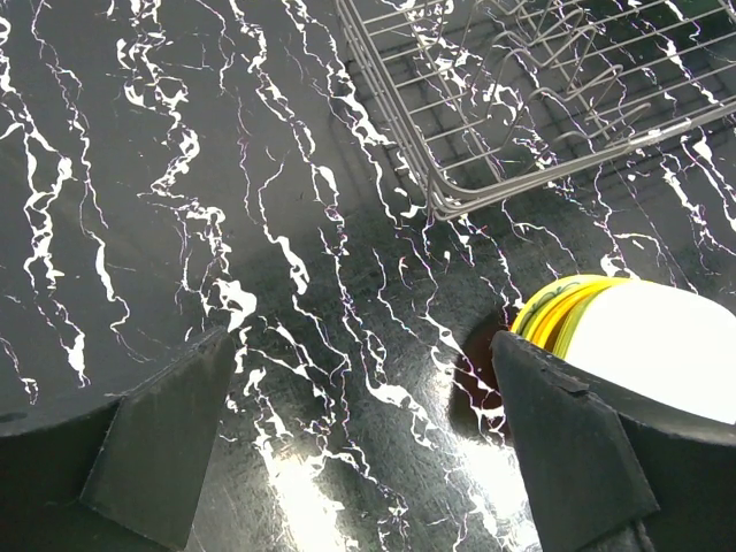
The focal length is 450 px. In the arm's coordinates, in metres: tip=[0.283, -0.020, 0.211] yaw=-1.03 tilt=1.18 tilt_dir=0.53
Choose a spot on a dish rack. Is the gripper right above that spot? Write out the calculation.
Dish rack: at (501, 97)
Where the gripper would land: (357, 386)
Offset right in the image ≈ 0.130 m
Offset up in the image ≈ 0.266 m
Image right, in the arm's axes = (cos(yaw), sin(yaw)) = (cos(-1.03), sin(-1.03)) = (0.515, -0.857)
Image up, in the arm's axes = (-sin(yaw), cos(yaw)) = (0.857, 0.515)
Move = offset right × image right + offset up × image up = 0.130 × (0.515, -0.857) + 0.266 × (0.857, 0.515) = (0.295, 0.026) m
Target = tip + move = (0.283, -0.020) + (0.295, 0.026) = (0.578, 0.006) m
Distance to move = √(0.295² + 0.026²) = 0.296 m
Lined up (within 0.02 m)? 0.296 ≥ 0.02, so no
